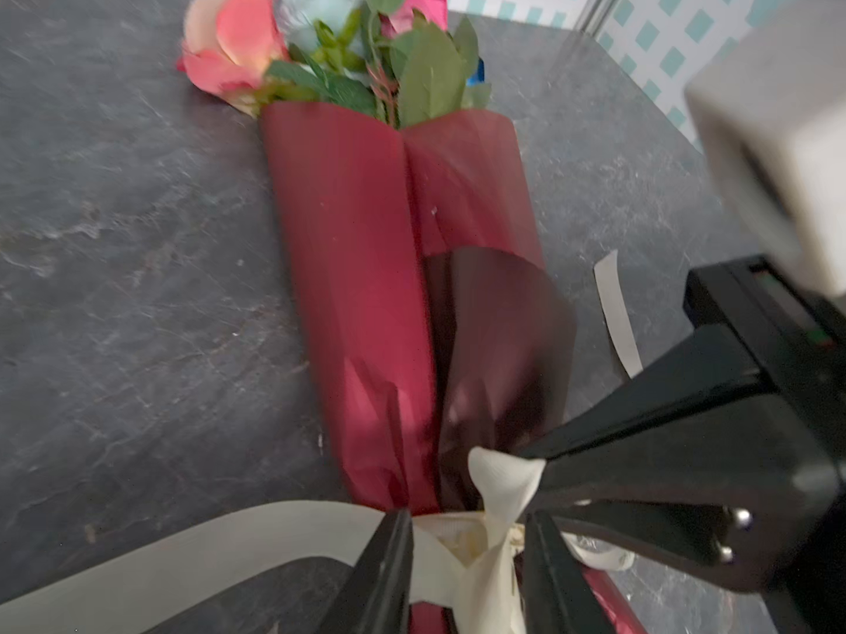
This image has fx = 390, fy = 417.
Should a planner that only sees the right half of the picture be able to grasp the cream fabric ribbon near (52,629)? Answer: No.
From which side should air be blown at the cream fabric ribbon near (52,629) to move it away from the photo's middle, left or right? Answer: Right.
